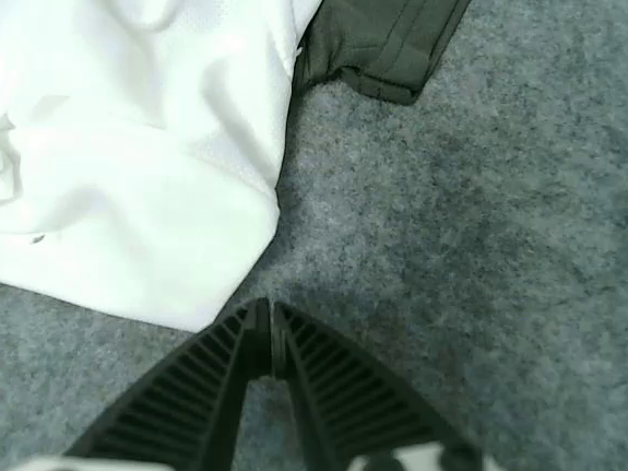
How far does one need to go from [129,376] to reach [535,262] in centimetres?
13.5

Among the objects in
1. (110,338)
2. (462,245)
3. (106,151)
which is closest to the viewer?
(106,151)

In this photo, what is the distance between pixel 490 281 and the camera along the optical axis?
0.166 metres

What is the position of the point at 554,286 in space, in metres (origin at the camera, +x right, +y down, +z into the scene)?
(0.080, 0.017, 0.168)

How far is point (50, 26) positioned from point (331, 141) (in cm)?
9.0

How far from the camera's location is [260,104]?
0.479ft

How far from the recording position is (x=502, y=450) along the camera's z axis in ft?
0.499

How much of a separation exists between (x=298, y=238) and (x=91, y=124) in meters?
0.070

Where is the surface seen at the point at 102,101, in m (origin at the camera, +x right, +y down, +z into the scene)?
(-0.055, -0.035, 0.126)

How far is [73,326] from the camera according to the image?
14.6cm

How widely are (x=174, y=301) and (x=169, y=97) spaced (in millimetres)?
56

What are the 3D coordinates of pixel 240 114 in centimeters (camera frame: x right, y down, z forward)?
(-2.1, -3.6, 14.3)

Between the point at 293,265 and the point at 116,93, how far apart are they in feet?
0.237

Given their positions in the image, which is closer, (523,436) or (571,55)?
(523,436)

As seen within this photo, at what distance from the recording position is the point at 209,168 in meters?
0.125

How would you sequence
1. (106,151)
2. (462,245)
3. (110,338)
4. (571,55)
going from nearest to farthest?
(106,151) < (110,338) < (462,245) < (571,55)

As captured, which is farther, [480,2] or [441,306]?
[480,2]

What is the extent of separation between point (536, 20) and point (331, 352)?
0.164 metres

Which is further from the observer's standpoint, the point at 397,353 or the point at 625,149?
the point at 625,149

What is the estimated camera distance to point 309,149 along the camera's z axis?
0.560ft

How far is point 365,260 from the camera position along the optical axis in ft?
0.534

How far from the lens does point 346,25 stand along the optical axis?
6.35 inches

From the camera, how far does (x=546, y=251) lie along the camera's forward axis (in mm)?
171
